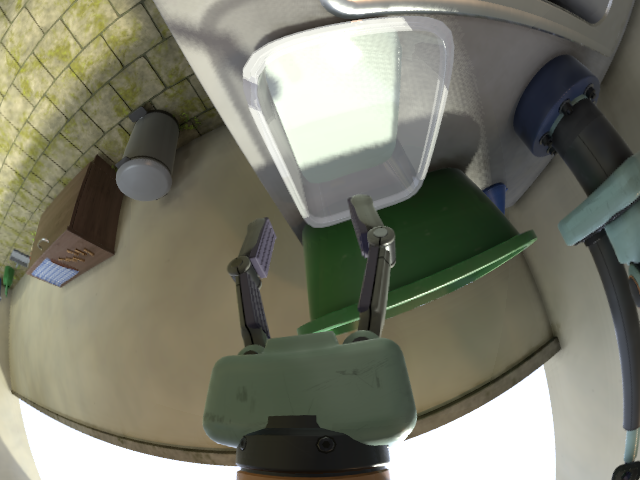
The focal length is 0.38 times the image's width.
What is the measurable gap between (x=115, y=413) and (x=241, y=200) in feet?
3.61

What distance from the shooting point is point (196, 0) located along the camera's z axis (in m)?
0.07

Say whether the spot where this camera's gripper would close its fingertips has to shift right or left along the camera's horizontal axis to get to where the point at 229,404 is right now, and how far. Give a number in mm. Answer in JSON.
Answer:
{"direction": "left", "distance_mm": 17}

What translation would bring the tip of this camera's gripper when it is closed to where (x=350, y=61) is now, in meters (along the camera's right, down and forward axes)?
(0.026, -0.114, 0.001)

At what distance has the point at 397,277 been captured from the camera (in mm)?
238

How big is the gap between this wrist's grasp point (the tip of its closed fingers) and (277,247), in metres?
0.62

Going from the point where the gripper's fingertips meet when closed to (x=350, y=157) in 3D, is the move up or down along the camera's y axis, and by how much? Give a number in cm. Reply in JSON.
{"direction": "up", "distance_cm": 7.4}

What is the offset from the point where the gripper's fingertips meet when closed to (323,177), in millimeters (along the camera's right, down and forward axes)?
(9, -58, 107)

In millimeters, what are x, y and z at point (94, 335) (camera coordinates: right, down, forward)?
(-1079, 457, 731)

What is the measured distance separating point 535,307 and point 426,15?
79.7cm

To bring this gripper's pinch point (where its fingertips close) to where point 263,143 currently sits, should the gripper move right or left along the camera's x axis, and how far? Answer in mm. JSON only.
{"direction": "left", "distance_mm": 44}

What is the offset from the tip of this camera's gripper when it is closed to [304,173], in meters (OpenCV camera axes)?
(-0.009, -0.058, 0.094)

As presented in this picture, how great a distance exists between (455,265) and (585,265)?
0.52 metres

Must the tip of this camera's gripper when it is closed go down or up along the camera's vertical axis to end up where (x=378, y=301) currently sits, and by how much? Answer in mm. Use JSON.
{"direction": "down", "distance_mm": 25}

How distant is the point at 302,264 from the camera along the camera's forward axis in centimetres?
70.1

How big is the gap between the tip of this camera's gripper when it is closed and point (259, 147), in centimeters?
11.2

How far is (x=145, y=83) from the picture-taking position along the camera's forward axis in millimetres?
691

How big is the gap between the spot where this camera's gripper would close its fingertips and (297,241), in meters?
0.61

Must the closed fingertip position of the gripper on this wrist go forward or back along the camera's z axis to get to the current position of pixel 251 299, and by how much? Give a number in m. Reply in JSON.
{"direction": "back", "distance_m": 0.040}

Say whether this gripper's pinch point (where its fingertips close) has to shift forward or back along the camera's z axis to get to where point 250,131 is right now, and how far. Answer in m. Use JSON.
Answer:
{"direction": "forward", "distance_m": 0.049}
